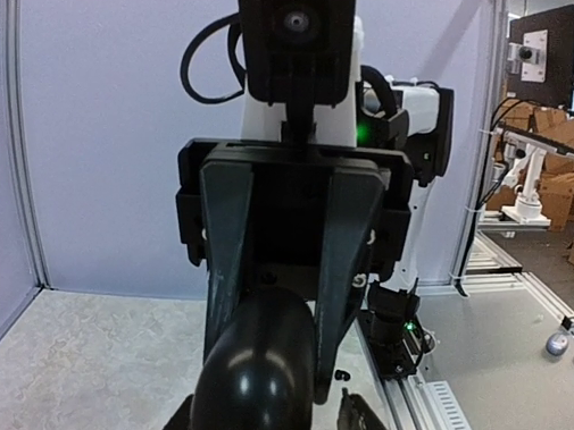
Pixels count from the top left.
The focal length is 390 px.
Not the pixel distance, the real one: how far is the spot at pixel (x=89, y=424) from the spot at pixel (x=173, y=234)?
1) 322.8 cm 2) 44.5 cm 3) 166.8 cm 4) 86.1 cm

2) 44.5 cm

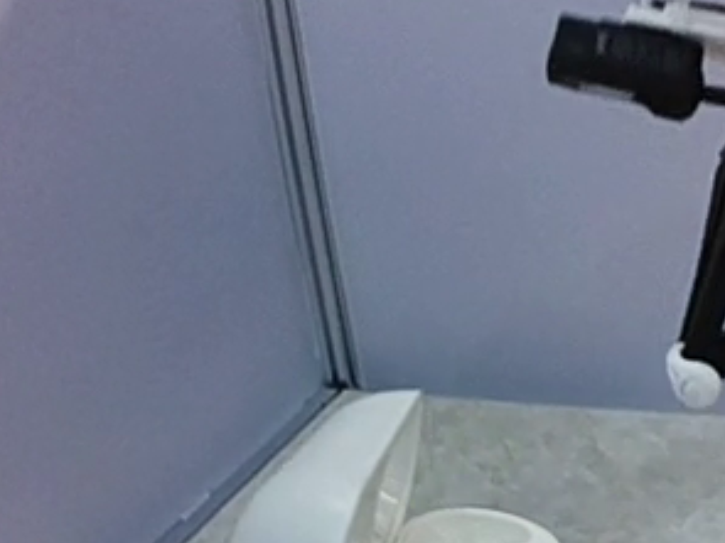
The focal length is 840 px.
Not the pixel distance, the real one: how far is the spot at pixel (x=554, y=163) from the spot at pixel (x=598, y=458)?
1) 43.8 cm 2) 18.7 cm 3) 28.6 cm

3) 28.6 cm

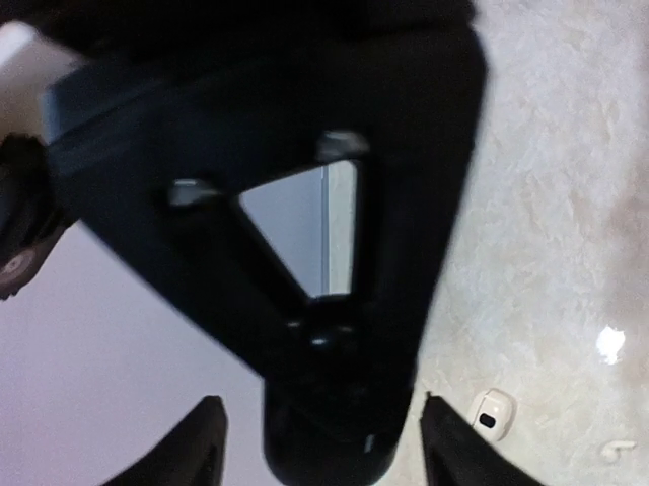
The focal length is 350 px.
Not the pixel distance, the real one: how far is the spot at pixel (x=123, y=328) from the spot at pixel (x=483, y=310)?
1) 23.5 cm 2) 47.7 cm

2) 47.7 cm

